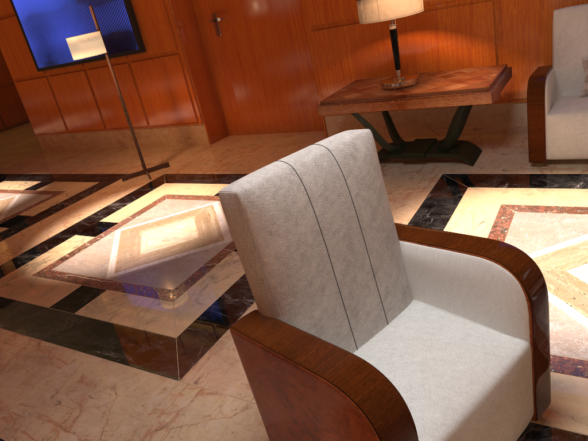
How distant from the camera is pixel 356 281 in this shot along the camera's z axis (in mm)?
1536

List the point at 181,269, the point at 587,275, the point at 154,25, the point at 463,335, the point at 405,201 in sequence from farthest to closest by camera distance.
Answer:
the point at 154,25 > the point at 405,201 > the point at 181,269 > the point at 587,275 > the point at 463,335

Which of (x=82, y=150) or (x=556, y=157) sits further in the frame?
(x=82, y=150)

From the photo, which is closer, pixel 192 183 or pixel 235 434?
pixel 235 434

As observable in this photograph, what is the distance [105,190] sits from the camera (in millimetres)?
5001

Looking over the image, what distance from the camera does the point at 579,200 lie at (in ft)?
9.46

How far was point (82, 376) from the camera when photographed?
7.63ft

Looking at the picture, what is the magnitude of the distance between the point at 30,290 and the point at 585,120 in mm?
3653

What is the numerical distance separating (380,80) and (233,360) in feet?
8.97

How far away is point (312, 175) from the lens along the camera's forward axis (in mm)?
1444

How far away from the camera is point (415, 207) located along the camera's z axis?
3.24 m

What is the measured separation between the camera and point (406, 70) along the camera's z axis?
14.1 ft

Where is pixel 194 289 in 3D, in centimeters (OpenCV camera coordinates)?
(-56, 50, 285)

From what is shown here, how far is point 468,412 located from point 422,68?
3412mm

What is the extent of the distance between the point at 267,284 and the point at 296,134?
419 centimetres

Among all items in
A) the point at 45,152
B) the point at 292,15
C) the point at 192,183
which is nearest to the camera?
the point at 192,183

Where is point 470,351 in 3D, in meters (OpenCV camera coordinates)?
(0.50, 0.43, 1.44)

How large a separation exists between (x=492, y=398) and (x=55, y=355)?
2097mm

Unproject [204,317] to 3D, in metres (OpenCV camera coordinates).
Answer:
(-0.45, 0.59, 2.57)

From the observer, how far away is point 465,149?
12.4 feet

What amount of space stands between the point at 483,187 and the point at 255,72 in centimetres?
304

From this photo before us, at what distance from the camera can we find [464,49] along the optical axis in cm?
399

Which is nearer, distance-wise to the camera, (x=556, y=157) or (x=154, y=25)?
(x=556, y=157)
